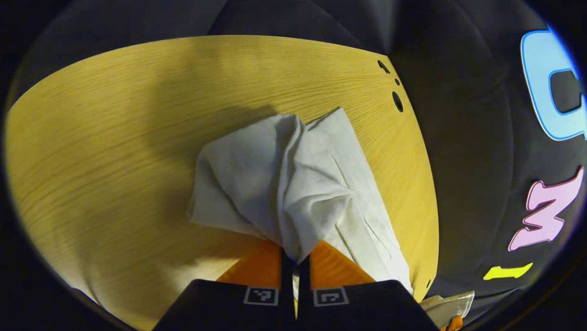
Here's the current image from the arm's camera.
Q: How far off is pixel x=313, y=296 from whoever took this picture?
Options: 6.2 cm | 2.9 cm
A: 6.2 cm
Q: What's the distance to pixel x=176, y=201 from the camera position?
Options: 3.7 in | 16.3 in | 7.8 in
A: 3.7 in
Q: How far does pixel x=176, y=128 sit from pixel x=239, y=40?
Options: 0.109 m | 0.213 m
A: 0.109 m
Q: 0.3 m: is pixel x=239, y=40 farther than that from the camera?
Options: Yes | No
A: No
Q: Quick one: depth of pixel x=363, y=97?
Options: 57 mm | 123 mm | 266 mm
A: 266 mm
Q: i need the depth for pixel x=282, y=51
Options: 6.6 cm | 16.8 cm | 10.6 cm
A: 16.8 cm
